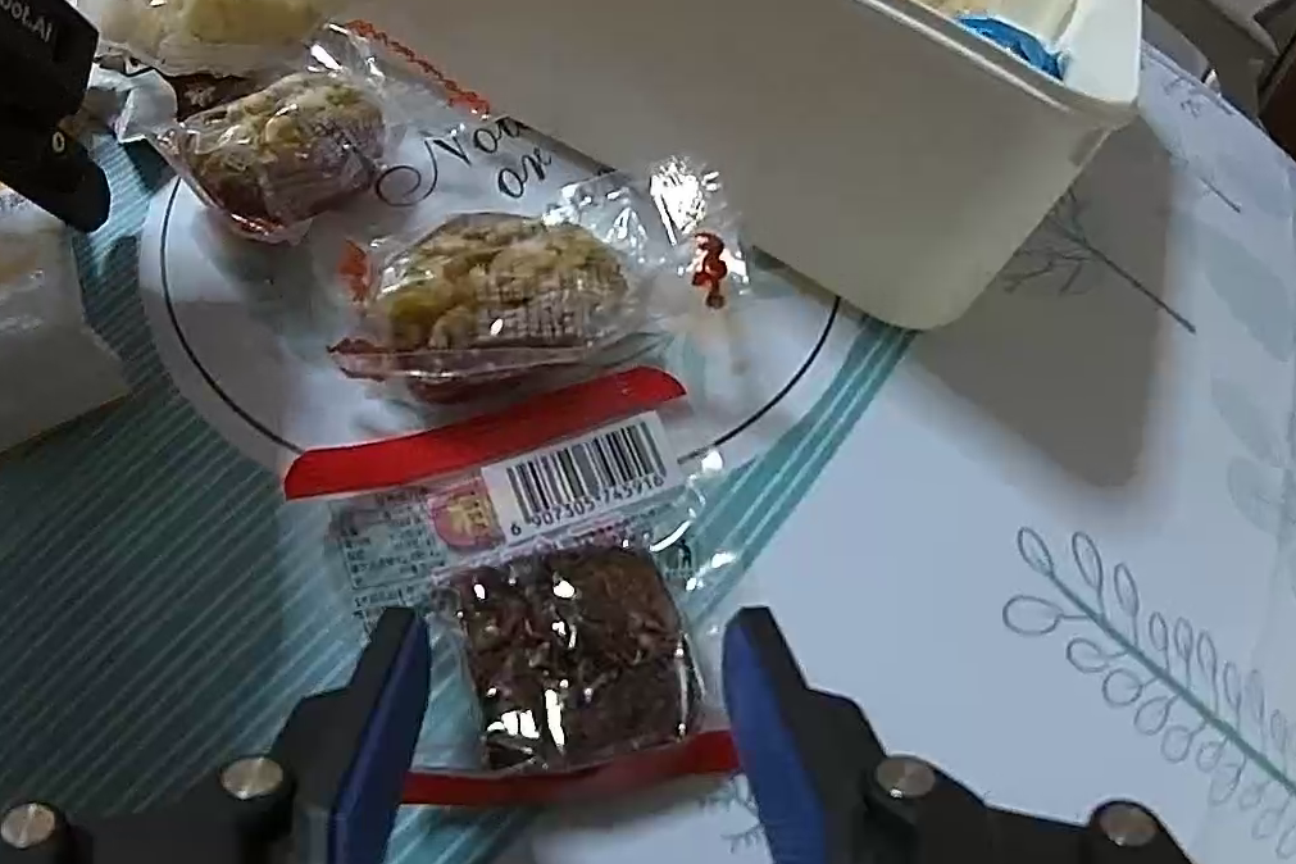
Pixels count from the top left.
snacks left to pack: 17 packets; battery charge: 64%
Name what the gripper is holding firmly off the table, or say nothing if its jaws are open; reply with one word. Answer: Nothing
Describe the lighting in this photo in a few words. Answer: Dim and uneven, with bright glare
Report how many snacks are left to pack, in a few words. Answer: 17 packets
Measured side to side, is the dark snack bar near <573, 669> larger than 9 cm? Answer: no
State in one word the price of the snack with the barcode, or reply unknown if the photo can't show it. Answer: Unknown
